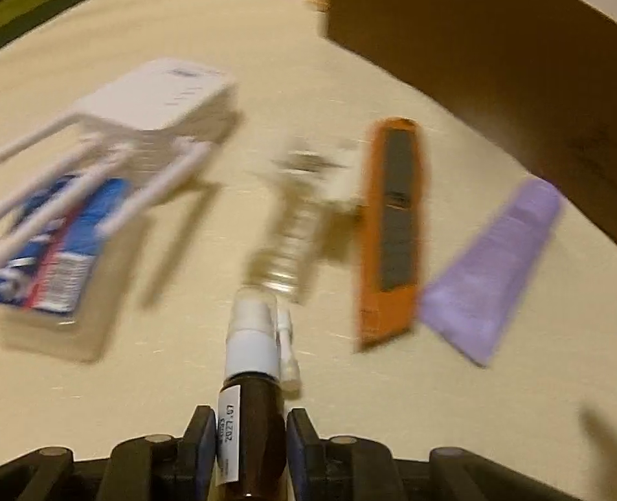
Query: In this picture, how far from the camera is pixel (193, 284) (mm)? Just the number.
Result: 219
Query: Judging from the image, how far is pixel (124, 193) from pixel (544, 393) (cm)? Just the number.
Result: 21.8
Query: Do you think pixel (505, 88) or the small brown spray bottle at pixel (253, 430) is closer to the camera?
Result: small brown spray bottle at pixel (253, 430)
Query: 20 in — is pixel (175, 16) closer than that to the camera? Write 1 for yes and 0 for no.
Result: 1
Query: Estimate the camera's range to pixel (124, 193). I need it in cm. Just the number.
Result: 21.1
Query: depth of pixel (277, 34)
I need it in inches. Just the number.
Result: 14.4
